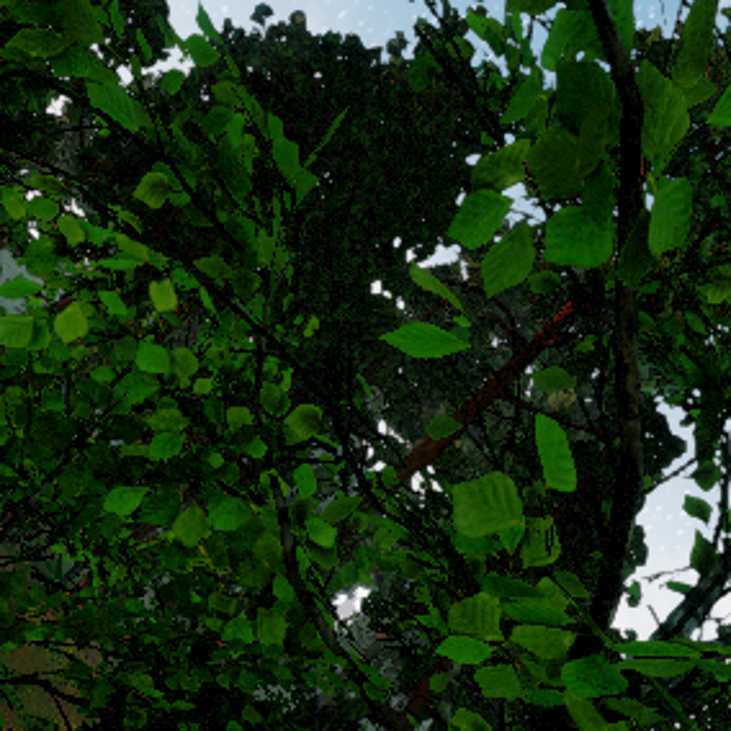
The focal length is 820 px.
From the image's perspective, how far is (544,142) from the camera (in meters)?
3.74

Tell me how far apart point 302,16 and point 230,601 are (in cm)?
6076

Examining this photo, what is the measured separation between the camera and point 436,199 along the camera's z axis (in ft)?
143

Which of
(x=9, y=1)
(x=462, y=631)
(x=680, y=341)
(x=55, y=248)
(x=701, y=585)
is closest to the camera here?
(x=55, y=248)

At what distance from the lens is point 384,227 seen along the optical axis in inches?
1729

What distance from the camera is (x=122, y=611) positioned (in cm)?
508

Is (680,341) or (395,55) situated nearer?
(680,341)

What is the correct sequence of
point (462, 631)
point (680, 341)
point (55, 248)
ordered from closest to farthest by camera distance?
point (55, 248) → point (462, 631) → point (680, 341)

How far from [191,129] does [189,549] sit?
83.0ft

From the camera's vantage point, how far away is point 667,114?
10.8ft

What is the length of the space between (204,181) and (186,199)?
23 centimetres

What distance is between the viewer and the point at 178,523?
507cm

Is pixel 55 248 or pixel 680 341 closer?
pixel 55 248

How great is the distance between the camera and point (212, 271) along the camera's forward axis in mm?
4319

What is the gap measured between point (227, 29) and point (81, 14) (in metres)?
57.0

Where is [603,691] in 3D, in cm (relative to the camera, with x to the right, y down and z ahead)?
(105, 145, 358)

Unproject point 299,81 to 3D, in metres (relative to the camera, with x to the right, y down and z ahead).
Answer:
(-2.70, -11.06, 33.67)

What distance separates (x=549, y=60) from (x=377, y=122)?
41.6 metres

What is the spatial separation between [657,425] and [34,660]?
107 feet

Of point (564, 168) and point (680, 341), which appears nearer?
point (564, 168)

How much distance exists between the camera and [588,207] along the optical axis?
3584 mm

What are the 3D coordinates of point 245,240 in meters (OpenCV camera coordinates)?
(-0.78, -0.77, 5.30)

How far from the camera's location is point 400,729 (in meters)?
5.01
